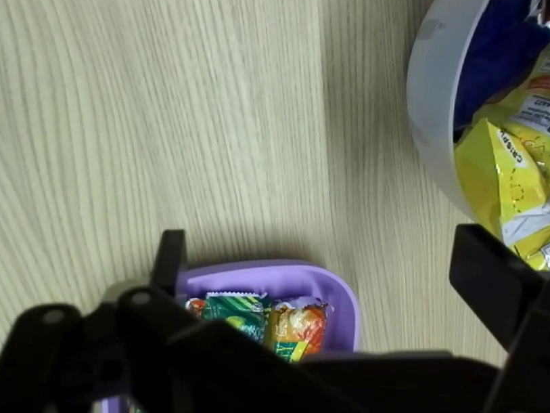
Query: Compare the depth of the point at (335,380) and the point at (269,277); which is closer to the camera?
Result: point at (335,380)
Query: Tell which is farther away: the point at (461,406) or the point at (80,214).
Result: point at (80,214)
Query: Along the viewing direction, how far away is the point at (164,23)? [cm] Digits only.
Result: 26.6
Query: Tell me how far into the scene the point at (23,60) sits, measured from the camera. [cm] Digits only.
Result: 24.6
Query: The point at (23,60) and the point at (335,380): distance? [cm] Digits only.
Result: 23.5
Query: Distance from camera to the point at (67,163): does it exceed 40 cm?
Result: No
